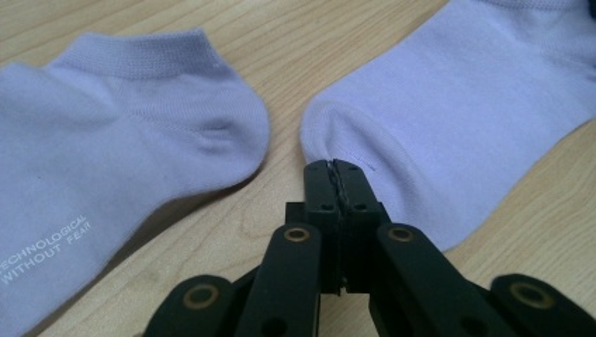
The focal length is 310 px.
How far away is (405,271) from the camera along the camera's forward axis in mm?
59

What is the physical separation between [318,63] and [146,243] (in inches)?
4.11

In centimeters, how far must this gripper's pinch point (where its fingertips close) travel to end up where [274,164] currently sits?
2.3

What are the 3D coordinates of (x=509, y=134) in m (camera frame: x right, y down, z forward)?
(0.095, -0.016, 0.136)

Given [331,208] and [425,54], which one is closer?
[331,208]

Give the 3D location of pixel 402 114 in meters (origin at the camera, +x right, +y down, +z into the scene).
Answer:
(0.041, -0.021, 0.120)

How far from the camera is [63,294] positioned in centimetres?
9.8

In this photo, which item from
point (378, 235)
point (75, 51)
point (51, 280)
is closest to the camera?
point (378, 235)

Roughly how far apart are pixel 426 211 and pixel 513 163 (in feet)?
0.206

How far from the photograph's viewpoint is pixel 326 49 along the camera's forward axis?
0.476 ft

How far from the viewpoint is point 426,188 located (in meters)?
0.102

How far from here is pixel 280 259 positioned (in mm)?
62

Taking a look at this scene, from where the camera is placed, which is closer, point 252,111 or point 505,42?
point 252,111

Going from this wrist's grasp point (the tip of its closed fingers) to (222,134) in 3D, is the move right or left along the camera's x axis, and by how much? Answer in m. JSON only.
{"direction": "left", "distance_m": 0.040}

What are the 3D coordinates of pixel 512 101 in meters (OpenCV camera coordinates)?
(0.097, -0.031, 0.138)

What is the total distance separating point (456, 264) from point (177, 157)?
11.0 centimetres

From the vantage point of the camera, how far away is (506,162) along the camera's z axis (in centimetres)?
13.2

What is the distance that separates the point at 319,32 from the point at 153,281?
0.129 m

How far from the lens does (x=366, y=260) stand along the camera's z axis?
7.7cm

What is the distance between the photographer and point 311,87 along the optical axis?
13.7 centimetres

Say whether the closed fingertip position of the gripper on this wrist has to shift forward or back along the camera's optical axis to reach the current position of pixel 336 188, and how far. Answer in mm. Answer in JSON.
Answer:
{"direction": "back", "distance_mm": 26}

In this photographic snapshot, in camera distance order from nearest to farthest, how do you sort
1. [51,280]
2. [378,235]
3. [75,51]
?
1. [378,235]
2. [51,280]
3. [75,51]

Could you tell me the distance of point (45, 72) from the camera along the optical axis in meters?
0.121

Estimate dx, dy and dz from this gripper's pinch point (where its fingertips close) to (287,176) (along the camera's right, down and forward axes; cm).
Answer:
(-1.4, -0.4, 0.8)

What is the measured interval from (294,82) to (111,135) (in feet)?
0.259
